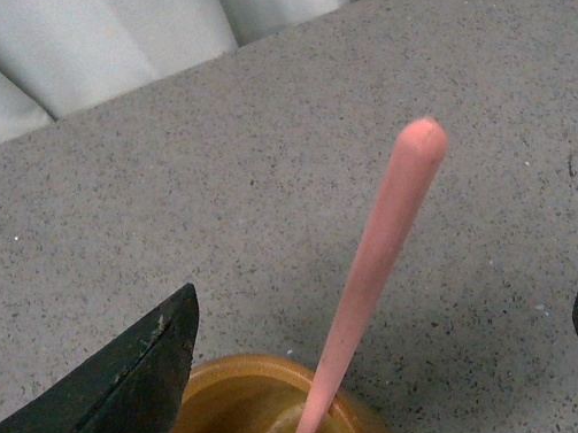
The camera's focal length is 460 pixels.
Straight-line distance, gripper fingertips to the thin salmon-pink chopstick?
4.1 centimeters.

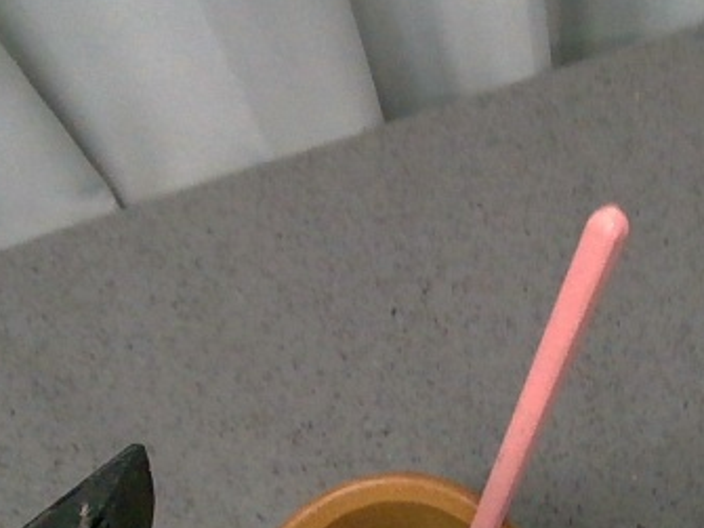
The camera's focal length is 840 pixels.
Straight-line distance, gripper fingertips to the thin salmon-pink chopstick?
7.5 centimeters.

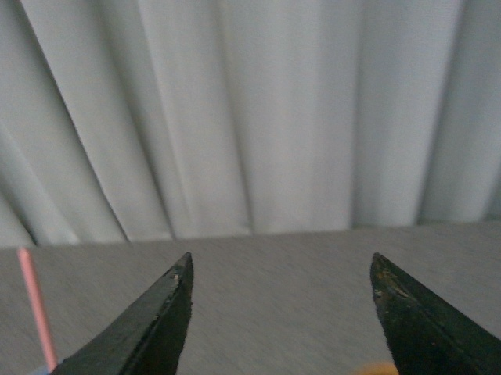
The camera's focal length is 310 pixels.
Straight-line distance, gripper fingertips to the thin salmon-pink chopstick?
23.8 centimeters.

